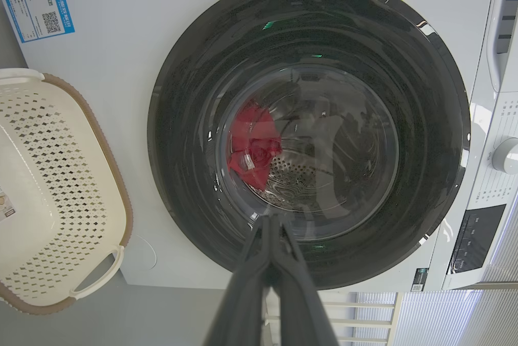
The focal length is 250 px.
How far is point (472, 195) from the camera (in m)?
0.39
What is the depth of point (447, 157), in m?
0.33
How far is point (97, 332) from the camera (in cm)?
50.3
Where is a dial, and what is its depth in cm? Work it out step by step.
Position in the image: (510, 155)
Endpoints: (505, 173), (517, 138)
Size in pixels = √((517 - 505)² + (173 - 138)²) = 37 px
Physical size ≈ 5.3 cm
Distance from the camera = focal length · physical size / size in pixels = 250 · 5.3 / 37 = 35.8 cm
